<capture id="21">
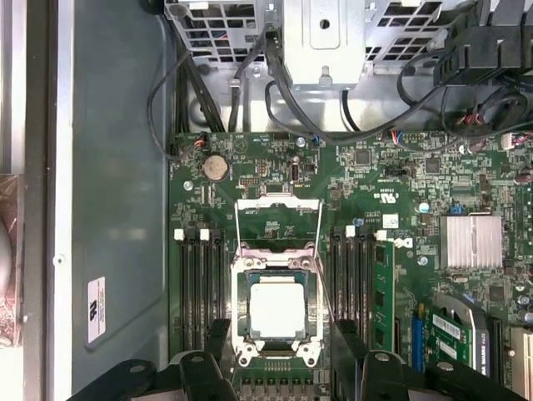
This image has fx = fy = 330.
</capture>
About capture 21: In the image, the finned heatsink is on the right.
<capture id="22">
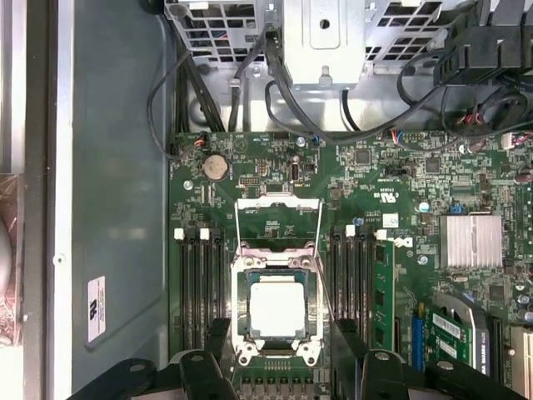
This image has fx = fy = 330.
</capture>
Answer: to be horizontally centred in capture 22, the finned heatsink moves left.
